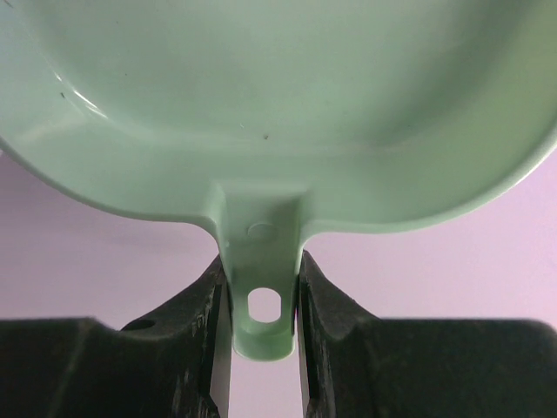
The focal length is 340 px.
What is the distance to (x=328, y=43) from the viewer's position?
3.75 inches

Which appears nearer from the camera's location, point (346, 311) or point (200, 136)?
point (346, 311)

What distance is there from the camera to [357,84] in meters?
0.102

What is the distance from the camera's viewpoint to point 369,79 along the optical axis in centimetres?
10.1

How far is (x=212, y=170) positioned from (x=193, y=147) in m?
0.014

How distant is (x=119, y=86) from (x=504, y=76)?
111mm

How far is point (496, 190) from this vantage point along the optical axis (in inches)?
3.30

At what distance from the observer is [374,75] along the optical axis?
9.9 cm

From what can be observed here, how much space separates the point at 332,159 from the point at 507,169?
0.051 metres

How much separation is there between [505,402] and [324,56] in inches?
3.61

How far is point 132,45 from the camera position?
0.100m

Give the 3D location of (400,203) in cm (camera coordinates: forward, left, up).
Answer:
(10.2, -3.6, 0.2)

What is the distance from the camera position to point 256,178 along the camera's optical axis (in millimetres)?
107

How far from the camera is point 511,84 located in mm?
86

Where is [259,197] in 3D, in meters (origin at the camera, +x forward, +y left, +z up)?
(0.102, 0.006, 0.004)

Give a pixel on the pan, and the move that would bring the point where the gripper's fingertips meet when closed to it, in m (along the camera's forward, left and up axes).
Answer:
[278, 97], offset (-0.042, -0.005, 0.055)

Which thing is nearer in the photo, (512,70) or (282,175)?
(512,70)
